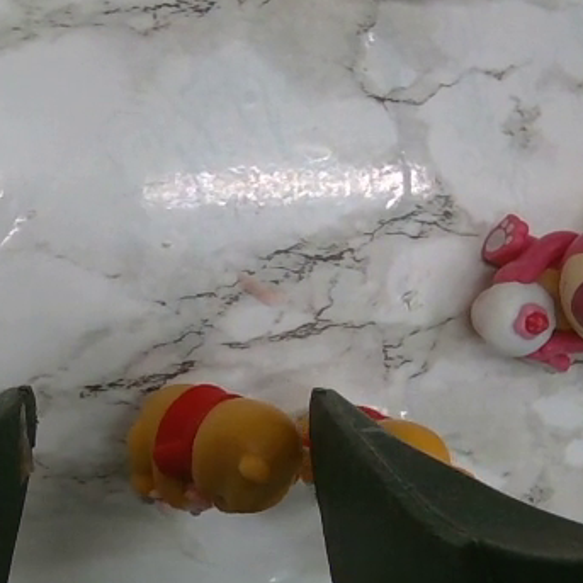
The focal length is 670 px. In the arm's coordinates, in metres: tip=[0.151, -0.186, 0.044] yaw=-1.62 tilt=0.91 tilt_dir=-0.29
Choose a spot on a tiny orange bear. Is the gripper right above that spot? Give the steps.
Tiny orange bear: pixel (206, 447)
Where the gripper would land: (169, 408)
Offset right in the picture ~ 0.001 m
Offset up in the picture ~ -0.005 m
Picture right, in the arm's axes = (cos(yaw), sin(yaw)) = (cos(-1.62), sin(-1.62)) = (-0.049, -0.999)
Picture up, in the arm's axes = (-sin(yaw), cos(yaw)) = (0.999, -0.049)
Move = offset right * picture right + offset up * picture up = 0.001 * (-0.049, -0.999) + (-0.005) * (0.999, -0.049) = (-0.005, -0.001) m
Target = tip + move = (0.151, -0.186) + (-0.005, -0.001) = (0.146, -0.187) m
Length of the move = sqrt((-0.005)**2 + (-0.001)**2) = 0.005 m
Lined up (within 0.02 m)? 0.005 < 0.02, so yes
